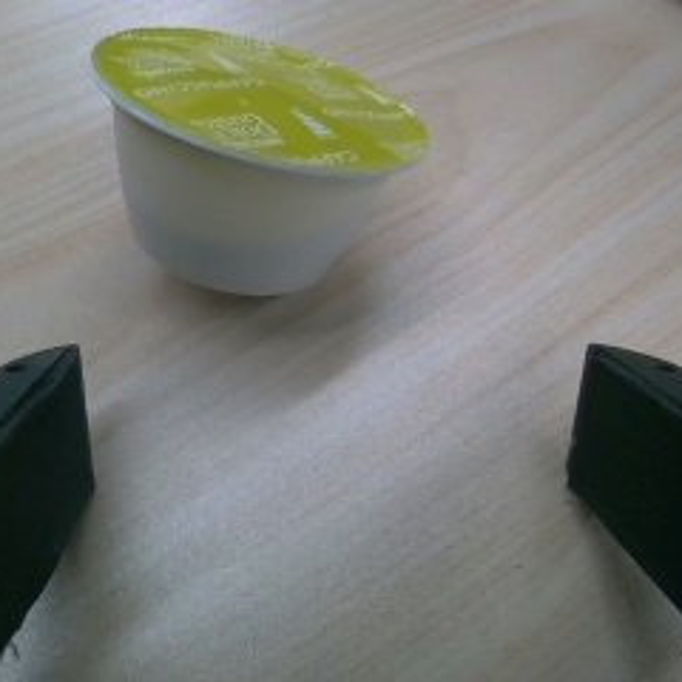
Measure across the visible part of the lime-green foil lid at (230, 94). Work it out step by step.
Real size ≈ 5.2 cm
Edge pixels: (95, 60), (428, 144)
Size in pixels = √((428 - 95)² + (144 - 60)²) = 343 px
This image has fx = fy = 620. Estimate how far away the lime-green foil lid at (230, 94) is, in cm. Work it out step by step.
Depth = focal length × real size / size in pixels = 620 × 5.2 / 343 = 9.4 cm
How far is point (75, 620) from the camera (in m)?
0.092
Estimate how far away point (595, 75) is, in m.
0.150
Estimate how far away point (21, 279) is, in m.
0.121
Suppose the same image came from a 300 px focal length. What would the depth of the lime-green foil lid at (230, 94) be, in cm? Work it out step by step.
Depth = focal length × real size / size in pixels = 300 × 5.2 / 343 = 4.5 cm
